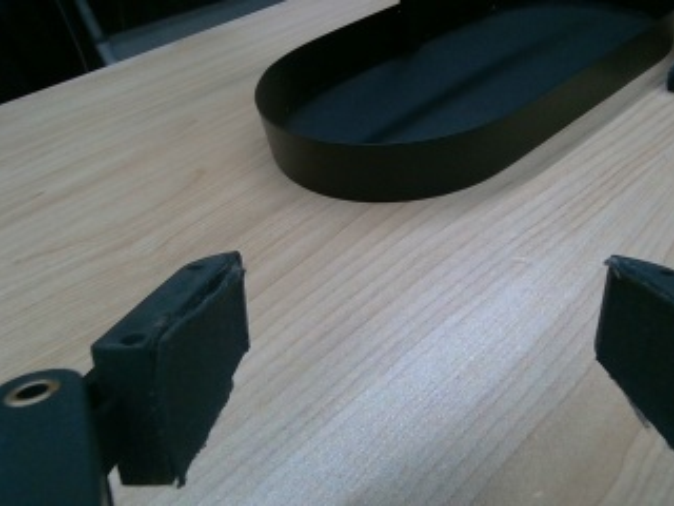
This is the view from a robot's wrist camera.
| range delta the point at [378, 62] minus the point at [173, 239] | 0.097 meters. |
| range to the point at [144, 150] | 0.291 meters. |
| the point at [544, 418] distance from lens | 0.126 meters. |
